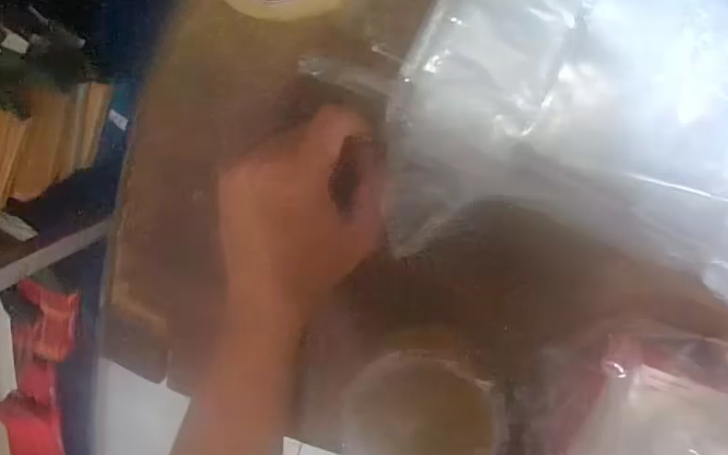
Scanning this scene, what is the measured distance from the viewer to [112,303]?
1.342 ft

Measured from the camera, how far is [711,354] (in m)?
0.31

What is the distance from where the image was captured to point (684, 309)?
357mm

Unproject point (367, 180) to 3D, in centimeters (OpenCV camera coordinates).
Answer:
(0.2, -2.7, 33.2)

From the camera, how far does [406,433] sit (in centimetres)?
29.2

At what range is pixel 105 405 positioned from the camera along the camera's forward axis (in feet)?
4.52

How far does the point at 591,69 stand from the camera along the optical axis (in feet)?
1.06

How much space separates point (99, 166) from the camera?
1.304ft

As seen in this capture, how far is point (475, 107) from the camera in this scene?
33.1cm

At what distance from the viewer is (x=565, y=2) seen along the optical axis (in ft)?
1.04
